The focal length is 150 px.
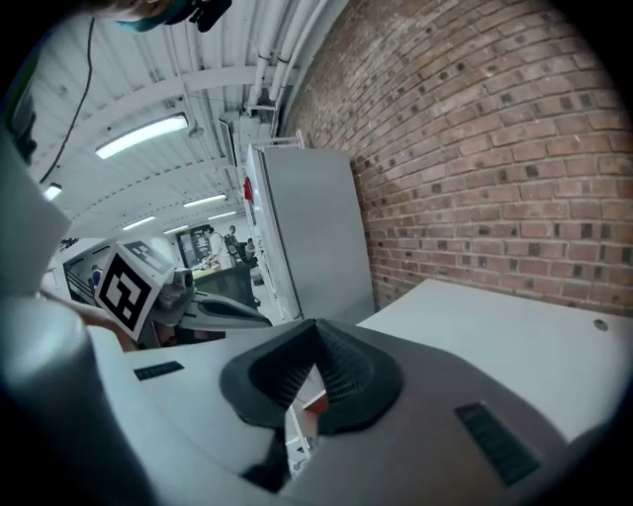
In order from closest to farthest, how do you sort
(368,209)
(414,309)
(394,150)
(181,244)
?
(414,309) → (394,150) → (368,209) → (181,244)

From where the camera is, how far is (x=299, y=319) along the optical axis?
716 mm

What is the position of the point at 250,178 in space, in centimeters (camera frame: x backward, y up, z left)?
(-71.8, 39.1, 35.0)

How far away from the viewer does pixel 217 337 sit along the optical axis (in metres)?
0.123

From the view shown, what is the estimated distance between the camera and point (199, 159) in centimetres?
229.2

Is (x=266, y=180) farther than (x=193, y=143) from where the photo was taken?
No

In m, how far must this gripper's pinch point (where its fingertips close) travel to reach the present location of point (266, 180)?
0.674

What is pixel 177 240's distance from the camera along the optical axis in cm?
339.0

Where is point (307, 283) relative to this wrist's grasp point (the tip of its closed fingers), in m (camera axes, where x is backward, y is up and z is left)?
(-0.626, -0.106, 0.038)

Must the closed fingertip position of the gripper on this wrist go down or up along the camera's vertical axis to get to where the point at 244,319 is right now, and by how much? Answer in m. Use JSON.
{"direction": "down", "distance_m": 0.025}

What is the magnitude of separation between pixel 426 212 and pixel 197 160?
3.772 meters

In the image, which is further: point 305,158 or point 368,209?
point 368,209

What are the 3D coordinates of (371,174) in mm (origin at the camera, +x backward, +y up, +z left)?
(-774, 441, -316)

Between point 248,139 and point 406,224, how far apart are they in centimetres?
239.9

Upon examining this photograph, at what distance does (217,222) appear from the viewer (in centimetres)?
361.6

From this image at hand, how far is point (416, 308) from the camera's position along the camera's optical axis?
0.461 m

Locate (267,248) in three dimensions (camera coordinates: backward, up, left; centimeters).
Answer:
(-77.9, 1.5, 26.0)

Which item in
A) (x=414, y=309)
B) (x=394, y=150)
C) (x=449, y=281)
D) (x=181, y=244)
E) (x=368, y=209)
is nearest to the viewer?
(x=414, y=309)

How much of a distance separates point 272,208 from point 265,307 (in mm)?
2460

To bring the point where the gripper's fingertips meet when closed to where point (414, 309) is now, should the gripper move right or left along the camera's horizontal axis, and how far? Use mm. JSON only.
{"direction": "right", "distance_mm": 360}

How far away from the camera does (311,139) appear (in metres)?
1.220

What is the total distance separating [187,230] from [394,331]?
16.665 feet

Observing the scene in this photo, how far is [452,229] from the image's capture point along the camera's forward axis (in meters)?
0.473

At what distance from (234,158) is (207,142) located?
59.8 cm

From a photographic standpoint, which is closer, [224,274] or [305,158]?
[305,158]

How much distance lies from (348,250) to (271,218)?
44.9 centimetres

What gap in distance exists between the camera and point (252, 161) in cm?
59.6
